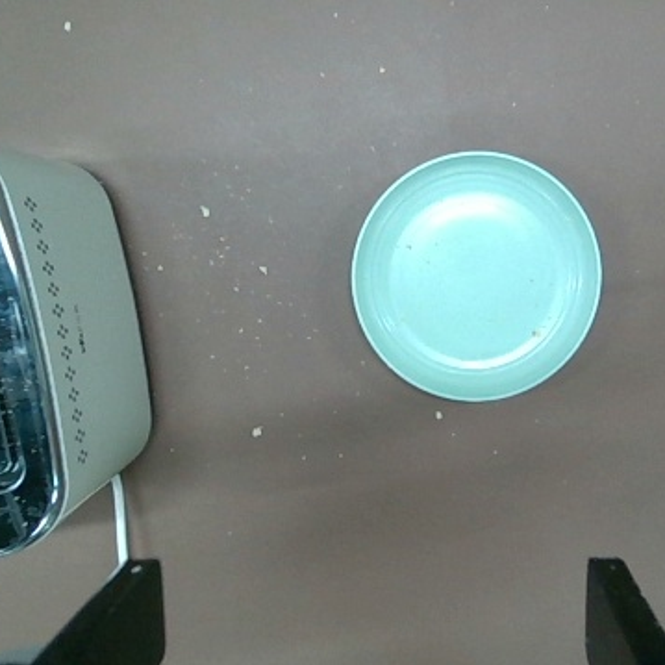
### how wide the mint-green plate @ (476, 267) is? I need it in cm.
20.0 cm or so.

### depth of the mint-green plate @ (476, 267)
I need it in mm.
Approximately 588 mm.

